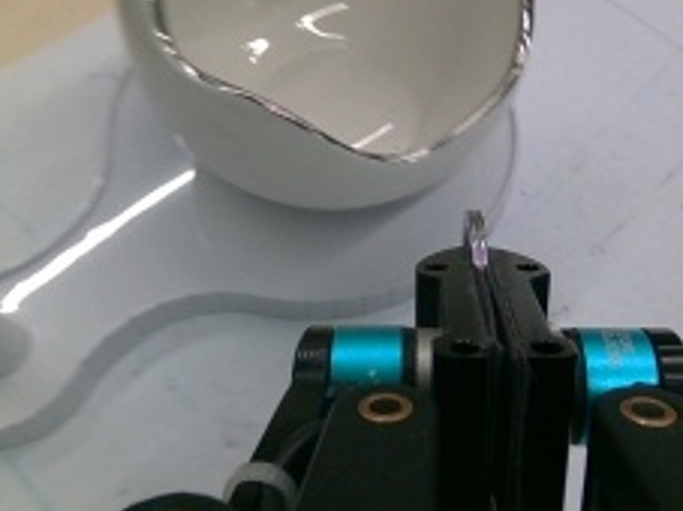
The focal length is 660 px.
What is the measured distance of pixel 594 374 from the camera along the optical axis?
80 millimetres

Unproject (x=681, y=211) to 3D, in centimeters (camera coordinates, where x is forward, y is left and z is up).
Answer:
(26.9, -14.7, 1.9)

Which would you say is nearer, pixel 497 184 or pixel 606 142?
pixel 497 184

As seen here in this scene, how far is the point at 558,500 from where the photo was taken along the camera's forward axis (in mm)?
79

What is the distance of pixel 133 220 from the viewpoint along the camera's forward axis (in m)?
0.251

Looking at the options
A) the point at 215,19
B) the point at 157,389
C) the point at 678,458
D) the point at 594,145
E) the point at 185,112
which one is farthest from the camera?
the point at 594,145

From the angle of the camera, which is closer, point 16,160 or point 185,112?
point 185,112

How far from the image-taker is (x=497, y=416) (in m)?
0.081

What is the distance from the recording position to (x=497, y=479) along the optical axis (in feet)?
0.270

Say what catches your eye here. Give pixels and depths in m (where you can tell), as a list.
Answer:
- small metal ring (473, 232)
- white egg-shaped bowl (323, 49): 0.275 m

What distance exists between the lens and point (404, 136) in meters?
0.265

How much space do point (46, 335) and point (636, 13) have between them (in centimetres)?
31.0

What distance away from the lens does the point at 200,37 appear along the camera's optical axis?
0.816ft

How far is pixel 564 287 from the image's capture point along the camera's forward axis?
0.251 metres

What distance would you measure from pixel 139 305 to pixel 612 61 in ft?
0.800

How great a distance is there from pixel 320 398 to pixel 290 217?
171 millimetres

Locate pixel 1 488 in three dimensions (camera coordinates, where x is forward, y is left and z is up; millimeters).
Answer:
(215, 106, -73)

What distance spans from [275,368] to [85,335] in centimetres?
6.4
